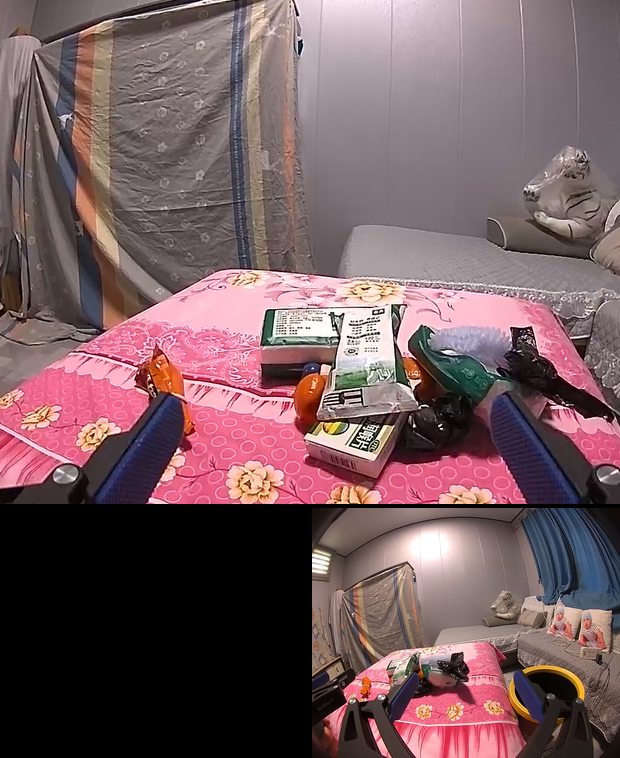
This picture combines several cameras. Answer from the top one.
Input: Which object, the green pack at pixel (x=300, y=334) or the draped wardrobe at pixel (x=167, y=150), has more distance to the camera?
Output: The draped wardrobe.
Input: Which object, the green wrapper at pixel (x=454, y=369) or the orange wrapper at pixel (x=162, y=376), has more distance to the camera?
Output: The orange wrapper.
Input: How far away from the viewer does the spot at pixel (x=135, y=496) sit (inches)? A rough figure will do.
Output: 3 in.
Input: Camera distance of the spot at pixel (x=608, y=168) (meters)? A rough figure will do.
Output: 1.85 m.
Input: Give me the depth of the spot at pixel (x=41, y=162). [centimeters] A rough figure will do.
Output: 165 cm.
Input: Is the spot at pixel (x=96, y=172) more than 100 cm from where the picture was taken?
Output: Yes.
